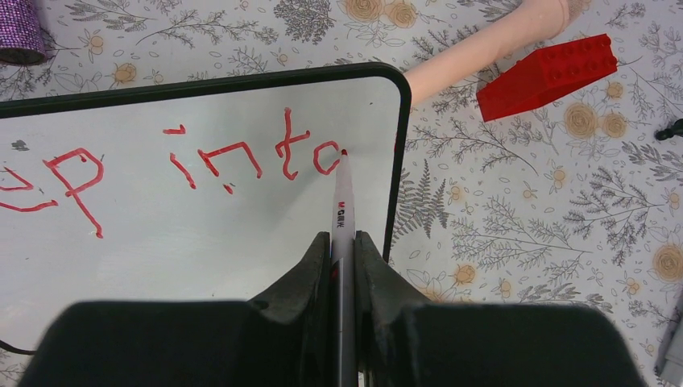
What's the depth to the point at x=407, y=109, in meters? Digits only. 0.180
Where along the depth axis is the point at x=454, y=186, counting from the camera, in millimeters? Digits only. 349
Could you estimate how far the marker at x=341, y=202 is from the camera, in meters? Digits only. 0.159
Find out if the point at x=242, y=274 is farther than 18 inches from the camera No.
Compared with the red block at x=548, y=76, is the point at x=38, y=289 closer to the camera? Yes.
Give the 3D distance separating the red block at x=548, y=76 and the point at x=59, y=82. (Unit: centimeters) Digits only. 41.6
